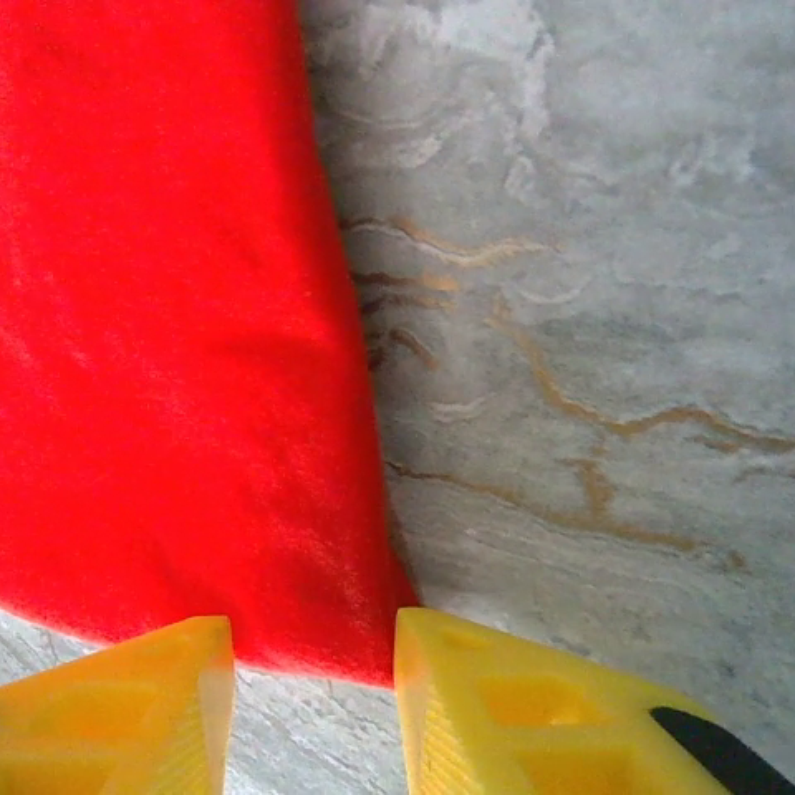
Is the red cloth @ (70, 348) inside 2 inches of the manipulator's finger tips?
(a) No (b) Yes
a
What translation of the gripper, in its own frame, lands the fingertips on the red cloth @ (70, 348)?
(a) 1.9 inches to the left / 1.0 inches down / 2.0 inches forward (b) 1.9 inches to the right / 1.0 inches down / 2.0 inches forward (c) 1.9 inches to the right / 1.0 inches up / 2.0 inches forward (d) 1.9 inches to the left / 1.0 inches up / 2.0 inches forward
d
